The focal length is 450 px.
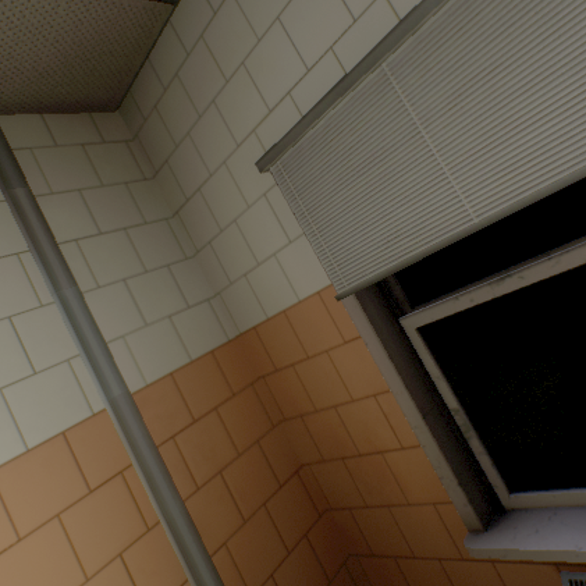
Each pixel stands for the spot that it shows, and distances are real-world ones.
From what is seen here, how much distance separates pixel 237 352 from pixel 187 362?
0.30 meters

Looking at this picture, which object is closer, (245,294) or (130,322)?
(130,322)

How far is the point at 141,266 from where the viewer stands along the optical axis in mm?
2230

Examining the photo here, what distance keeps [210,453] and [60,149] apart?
64.6 inches

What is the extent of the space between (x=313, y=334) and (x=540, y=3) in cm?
146

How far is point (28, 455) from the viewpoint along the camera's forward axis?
1.69m

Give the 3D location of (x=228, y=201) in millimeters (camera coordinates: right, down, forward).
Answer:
(-309, -456, 2133)

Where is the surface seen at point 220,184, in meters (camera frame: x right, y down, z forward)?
(-0.35, -0.54, 2.13)

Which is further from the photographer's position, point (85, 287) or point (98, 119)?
point (98, 119)

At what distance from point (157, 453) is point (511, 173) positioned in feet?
5.58

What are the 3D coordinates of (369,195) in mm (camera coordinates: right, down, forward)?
(274, -354, 1557)

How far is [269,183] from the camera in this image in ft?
6.35

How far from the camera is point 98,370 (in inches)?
74.4

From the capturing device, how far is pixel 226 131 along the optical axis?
2.00m

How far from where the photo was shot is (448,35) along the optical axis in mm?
1221

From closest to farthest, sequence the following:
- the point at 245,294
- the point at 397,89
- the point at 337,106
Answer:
1. the point at 397,89
2. the point at 337,106
3. the point at 245,294

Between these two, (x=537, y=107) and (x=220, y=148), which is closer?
(x=537, y=107)

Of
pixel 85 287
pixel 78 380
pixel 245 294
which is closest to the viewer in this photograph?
pixel 78 380

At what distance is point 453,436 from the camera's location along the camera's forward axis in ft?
6.11

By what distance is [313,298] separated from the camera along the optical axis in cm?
199

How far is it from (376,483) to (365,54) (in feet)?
5.94

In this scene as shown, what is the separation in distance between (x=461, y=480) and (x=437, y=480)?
0.35ft

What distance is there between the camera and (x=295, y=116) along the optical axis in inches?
68.2
